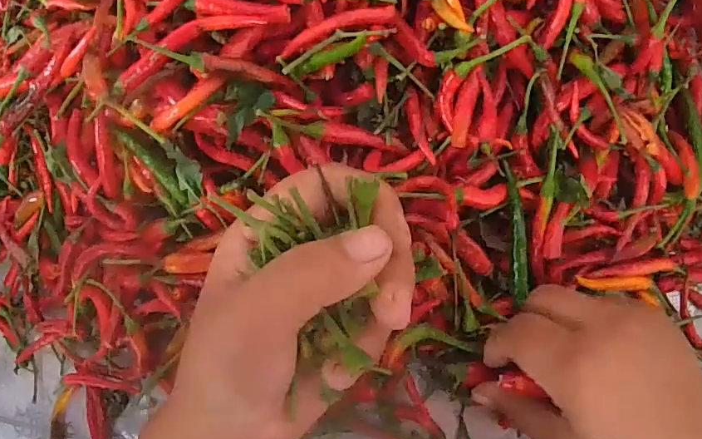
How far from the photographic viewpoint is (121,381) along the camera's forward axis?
0.290 m

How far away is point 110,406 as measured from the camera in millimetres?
292

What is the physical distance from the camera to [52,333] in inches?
11.24

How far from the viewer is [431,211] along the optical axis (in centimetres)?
24.6

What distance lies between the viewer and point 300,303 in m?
0.151

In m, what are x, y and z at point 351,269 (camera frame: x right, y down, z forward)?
(0.000, 0.015, 0.155)

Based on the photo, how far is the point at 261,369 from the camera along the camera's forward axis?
160mm

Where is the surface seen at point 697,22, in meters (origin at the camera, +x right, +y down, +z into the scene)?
(0.262, -0.142, 0.299)

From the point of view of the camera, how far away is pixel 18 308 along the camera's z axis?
0.311 m

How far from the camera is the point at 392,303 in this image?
16.7cm

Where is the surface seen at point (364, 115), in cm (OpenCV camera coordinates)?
(0.7, -5.2, 25.0)

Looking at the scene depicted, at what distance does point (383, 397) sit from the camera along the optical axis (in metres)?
0.274
